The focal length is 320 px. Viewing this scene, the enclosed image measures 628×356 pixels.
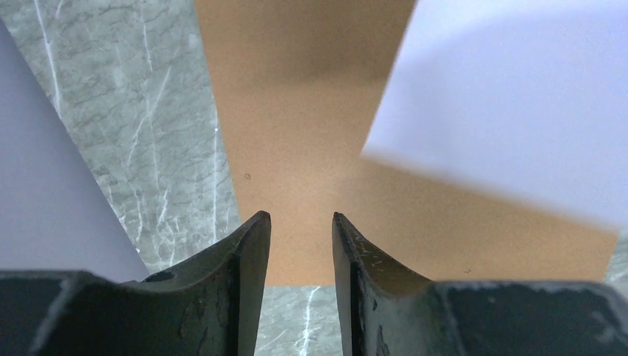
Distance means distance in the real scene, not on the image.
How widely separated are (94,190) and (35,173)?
0.043 m

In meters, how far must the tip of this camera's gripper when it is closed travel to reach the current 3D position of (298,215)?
0.122

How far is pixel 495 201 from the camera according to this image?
0.249m

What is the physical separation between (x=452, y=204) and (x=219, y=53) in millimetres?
209

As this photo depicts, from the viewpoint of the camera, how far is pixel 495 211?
0.831ft

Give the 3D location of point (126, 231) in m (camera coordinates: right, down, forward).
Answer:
(-0.176, 0.048, 0.298)

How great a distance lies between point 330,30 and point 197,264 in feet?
0.582

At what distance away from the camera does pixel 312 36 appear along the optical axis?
0.693 feet

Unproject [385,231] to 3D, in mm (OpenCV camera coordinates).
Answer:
(61, 43, 270)

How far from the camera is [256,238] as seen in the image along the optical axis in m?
0.118

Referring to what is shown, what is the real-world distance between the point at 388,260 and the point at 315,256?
0.665 ft

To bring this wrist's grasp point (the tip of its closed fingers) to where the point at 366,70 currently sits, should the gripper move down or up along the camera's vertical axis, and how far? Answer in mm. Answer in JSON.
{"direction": "up", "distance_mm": 92}

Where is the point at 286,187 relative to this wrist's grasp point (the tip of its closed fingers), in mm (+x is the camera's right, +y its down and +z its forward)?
(-15, -12, 112)

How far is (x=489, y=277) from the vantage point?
0.922ft

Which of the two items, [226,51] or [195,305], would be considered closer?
[195,305]

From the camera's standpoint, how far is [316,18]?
0.207m

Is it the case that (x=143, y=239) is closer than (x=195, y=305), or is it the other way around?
(x=195, y=305)

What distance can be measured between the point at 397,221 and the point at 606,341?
24.0 cm

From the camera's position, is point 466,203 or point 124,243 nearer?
point 466,203

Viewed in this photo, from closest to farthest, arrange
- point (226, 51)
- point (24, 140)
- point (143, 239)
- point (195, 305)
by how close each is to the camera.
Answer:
point (195, 305), point (226, 51), point (24, 140), point (143, 239)

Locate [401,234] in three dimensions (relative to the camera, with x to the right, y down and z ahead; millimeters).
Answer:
(74, 46, 271)

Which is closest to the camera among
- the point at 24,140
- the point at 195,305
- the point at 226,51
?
the point at 195,305

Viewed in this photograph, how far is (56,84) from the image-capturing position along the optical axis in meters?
0.243

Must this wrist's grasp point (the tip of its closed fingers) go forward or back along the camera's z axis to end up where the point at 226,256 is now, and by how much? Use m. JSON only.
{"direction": "back", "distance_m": 0.059}

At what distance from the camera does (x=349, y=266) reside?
8.8cm

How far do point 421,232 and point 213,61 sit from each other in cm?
21.0

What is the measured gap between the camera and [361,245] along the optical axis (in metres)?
0.101
